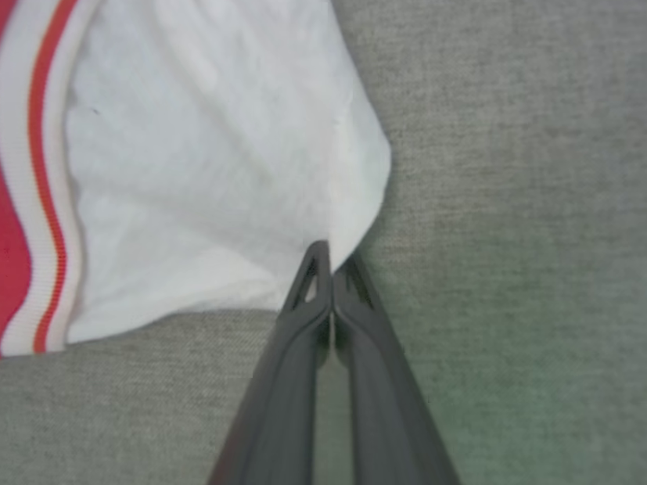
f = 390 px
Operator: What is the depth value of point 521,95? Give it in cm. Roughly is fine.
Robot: 9 centimeters
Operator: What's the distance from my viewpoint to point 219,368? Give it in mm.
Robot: 107 millimeters
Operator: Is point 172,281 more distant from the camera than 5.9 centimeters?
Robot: yes
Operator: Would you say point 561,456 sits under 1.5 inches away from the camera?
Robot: no
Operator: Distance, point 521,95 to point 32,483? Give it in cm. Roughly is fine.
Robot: 18 centimeters
